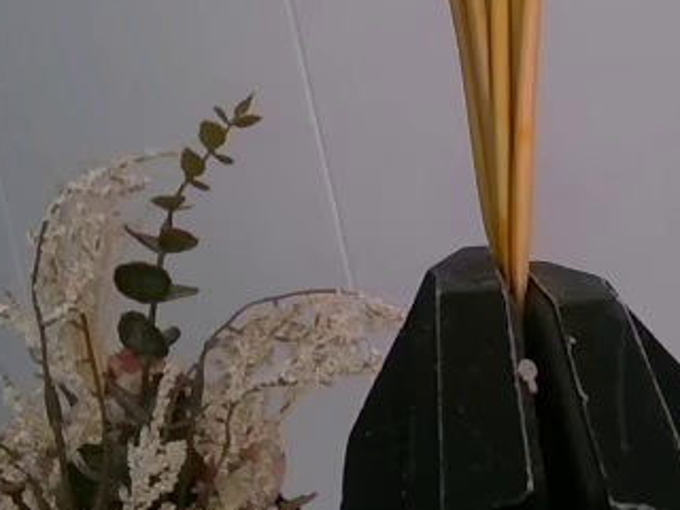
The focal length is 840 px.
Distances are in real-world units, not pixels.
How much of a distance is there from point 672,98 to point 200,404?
1.492 ft

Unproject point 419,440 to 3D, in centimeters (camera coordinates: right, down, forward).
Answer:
(0.6, 1.4, 6.5)

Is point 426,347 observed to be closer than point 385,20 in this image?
Yes

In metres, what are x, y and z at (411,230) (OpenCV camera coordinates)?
(0.059, -0.020, 0.686)

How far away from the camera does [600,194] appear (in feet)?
2.07

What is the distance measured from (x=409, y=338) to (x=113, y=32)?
29.14 inches

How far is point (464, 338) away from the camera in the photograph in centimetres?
7.3

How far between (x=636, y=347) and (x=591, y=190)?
1.936 ft

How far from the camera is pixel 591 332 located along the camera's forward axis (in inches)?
2.89

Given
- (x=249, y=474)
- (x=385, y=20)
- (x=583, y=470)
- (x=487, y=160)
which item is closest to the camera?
(x=583, y=470)

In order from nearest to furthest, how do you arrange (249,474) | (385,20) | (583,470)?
(583,470)
(249,474)
(385,20)

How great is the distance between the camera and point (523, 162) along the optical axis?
3.32 inches

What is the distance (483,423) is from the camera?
65mm

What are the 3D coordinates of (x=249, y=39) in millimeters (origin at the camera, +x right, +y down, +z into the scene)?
(-74, -181, 706)

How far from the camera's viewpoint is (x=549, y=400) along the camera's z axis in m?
0.07

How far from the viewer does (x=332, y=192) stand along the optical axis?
0.71 meters

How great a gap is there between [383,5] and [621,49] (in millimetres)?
189

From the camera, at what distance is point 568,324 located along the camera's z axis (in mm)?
75

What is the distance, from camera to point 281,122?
71.1 cm

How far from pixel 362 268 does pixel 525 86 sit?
0.63m

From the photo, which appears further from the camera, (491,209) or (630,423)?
(491,209)

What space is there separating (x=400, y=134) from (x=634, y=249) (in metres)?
0.20
